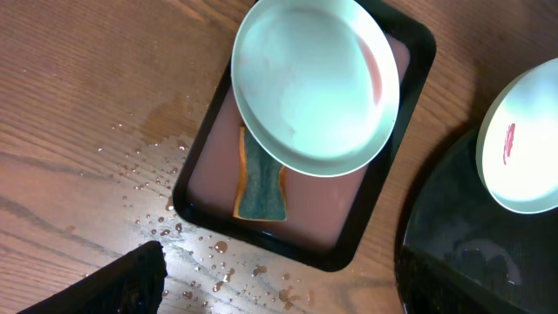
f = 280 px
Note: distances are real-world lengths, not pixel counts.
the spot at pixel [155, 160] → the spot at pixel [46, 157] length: 9.8 cm
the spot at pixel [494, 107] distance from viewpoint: 30.3 cm
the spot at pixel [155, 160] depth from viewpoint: 28.4 cm
